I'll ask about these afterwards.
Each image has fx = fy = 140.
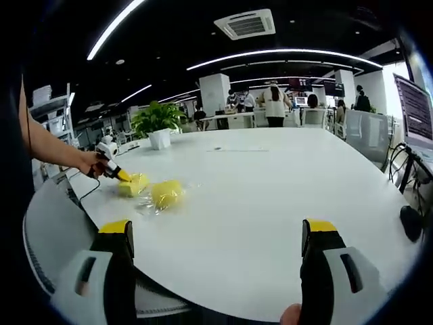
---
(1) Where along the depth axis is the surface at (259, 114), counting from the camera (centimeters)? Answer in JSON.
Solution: {"estimate_cm": 307.4}
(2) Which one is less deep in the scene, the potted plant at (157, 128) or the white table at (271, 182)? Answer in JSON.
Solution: {"estimate": "white table"}
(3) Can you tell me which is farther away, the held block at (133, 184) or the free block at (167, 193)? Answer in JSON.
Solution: {"estimate": "held block"}
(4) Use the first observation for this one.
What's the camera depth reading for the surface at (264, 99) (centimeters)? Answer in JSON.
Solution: {"estimate_cm": 246.1}
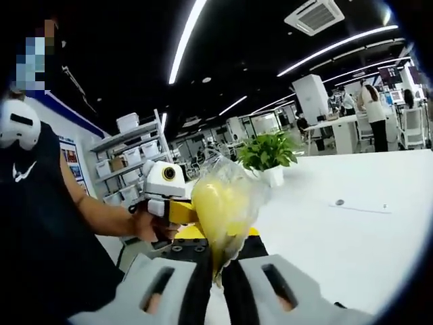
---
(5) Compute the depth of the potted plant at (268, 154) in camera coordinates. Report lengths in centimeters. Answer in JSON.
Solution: {"estimate_cm": 73.0}
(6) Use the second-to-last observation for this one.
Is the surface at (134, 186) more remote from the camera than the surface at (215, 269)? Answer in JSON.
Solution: {"estimate": true}
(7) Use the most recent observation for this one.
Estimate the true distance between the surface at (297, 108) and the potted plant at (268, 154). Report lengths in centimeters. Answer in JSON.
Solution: {"estimate_cm": 518.6}
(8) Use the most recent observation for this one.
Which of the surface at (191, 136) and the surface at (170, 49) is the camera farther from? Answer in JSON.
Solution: {"estimate": "surface at (191, 136)"}
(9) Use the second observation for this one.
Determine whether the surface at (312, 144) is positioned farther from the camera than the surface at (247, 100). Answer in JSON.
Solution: {"estimate": false}
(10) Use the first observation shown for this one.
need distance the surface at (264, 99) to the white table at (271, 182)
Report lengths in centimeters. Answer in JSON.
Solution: {"estimate_cm": 256.6}
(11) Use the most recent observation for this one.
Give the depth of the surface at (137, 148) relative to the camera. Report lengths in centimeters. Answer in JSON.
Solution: {"estimate_cm": 206.1}
